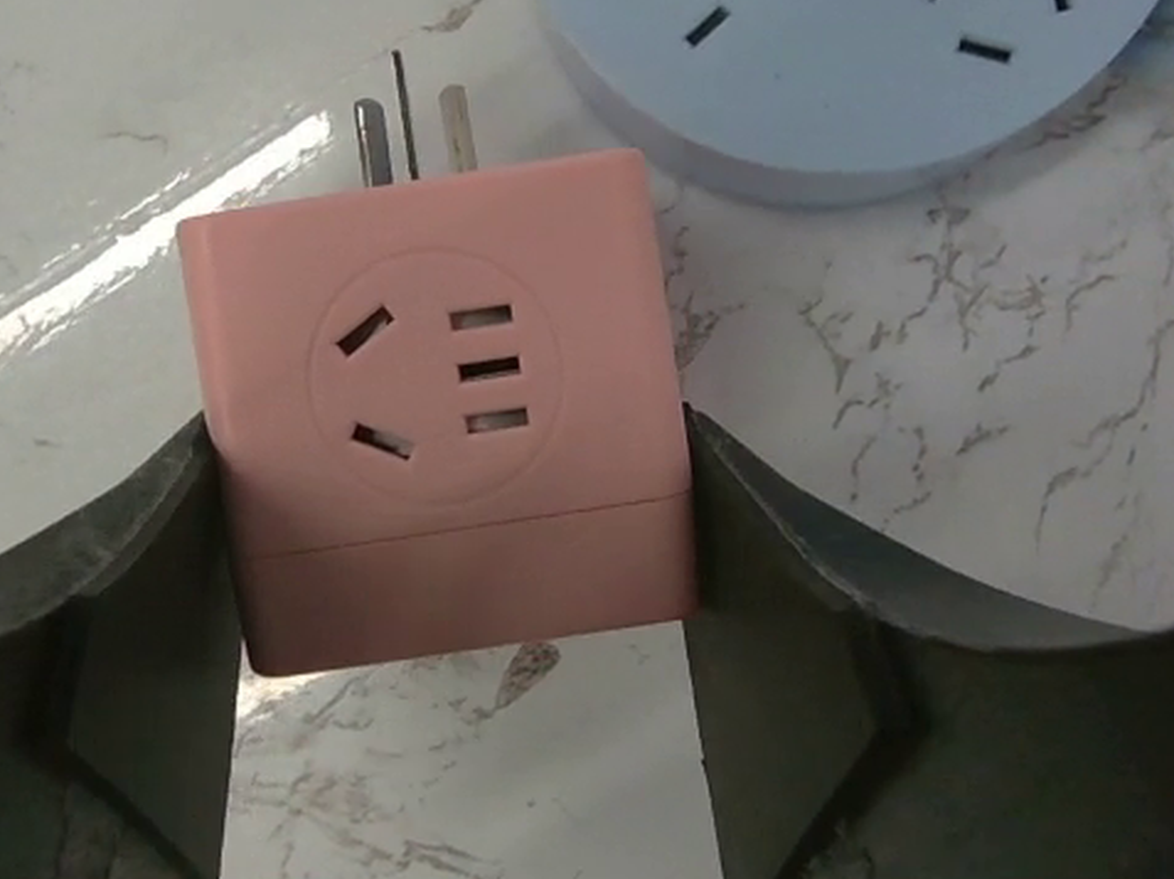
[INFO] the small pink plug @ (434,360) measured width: 58 millimetres.
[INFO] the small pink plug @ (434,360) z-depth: 119 millimetres.
